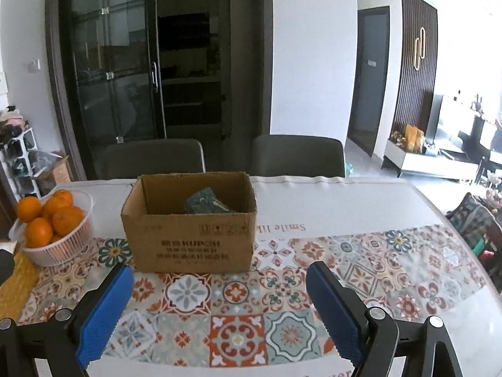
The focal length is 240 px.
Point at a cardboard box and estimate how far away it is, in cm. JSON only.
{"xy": [190, 231], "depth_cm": 38.9}
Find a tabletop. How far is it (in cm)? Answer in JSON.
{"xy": [349, 204], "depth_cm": 64.0}
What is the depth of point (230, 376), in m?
0.29
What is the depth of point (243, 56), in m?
1.43
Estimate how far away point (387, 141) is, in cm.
222.8
